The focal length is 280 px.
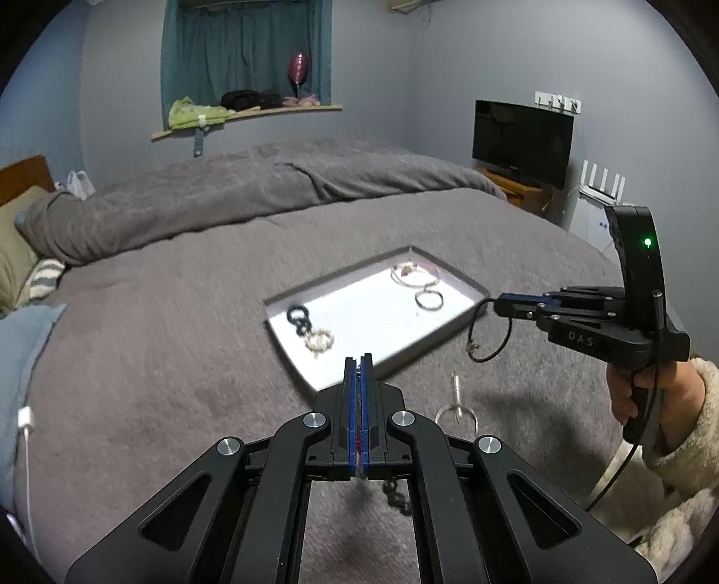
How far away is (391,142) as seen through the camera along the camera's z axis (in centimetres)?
242.4

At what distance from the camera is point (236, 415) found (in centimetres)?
27.2

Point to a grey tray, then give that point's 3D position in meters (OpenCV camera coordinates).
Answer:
(391, 360), at (0.036, 0.071, 0.303)

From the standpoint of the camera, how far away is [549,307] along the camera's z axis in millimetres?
186

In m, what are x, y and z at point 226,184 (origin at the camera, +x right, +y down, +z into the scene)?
(-0.417, -0.352, 0.747)

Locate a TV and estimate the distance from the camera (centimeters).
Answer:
[524,142], 122.7 centimeters

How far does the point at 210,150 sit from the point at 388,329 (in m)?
2.186

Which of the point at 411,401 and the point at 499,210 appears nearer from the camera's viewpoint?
the point at 411,401

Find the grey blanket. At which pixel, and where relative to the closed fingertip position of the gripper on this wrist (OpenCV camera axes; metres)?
(180, 360), offset (-0.256, 0.056, 0.199)

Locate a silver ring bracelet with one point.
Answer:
(456, 411)

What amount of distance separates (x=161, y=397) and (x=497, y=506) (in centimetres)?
37.9

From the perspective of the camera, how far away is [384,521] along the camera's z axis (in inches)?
7.01

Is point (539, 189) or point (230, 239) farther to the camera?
point (539, 189)

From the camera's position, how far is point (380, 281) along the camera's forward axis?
47.7cm

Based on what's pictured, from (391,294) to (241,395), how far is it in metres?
0.275

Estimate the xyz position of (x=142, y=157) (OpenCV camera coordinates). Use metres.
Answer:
(-1.679, -1.080, 1.440)

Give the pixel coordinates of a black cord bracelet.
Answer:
(488, 337)

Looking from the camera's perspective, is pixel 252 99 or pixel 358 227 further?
pixel 252 99

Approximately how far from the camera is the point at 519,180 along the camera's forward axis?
1.376 metres

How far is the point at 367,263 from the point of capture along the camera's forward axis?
47.6cm

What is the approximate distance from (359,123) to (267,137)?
33.60 inches

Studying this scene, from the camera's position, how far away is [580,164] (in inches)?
40.72
